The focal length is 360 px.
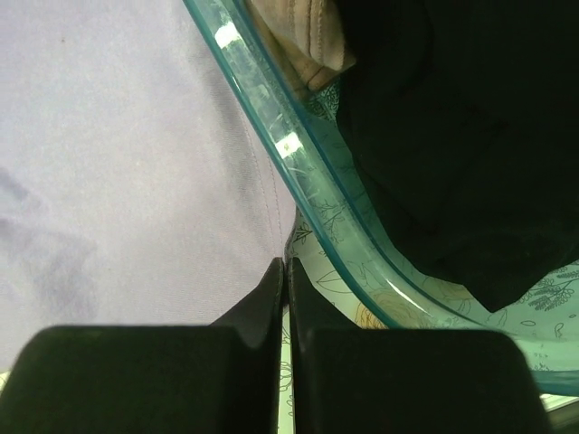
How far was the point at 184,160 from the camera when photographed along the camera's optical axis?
187mm

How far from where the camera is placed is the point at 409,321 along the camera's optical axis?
10.3 centimetres

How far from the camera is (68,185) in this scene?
19.7 cm

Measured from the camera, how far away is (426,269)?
0.116 meters

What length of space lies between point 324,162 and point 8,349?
227 mm

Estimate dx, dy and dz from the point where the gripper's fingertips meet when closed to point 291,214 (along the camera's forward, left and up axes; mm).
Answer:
(30, -2, 22)

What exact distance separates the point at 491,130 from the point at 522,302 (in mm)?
108

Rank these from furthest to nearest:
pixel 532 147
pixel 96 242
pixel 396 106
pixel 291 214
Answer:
pixel 96 242
pixel 291 214
pixel 396 106
pixel 532 147

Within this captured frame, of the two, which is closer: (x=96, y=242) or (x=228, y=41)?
(x=228, y=41)

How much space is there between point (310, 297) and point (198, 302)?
0.113 metres

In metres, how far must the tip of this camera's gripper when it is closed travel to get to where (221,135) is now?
0.078

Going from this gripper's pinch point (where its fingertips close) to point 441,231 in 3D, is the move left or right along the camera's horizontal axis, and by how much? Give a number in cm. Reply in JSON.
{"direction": "right", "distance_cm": 4.9}

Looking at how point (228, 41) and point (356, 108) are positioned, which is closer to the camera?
point (228, 41)

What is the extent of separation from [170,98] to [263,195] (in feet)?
0.228

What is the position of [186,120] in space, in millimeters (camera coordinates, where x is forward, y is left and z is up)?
(183, 53, 52)

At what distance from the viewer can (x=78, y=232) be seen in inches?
7.89

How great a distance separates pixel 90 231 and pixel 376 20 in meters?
0.179

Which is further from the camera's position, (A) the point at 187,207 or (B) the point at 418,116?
(A) the point at 187,207

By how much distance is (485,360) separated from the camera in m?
0.032

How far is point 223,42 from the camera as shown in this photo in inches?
4.06

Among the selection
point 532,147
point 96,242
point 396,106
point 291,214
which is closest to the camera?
point 532,147

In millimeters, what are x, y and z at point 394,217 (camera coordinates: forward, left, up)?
(126, -37, 1)

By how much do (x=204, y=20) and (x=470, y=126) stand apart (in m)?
0.087

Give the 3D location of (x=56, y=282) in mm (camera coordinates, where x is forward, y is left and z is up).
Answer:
(204, 135, -36)

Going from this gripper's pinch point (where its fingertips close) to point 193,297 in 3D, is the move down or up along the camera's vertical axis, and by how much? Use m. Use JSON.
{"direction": "down", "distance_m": 0.023}

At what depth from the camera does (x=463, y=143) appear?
0.371ft

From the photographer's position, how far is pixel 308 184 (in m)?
0.103
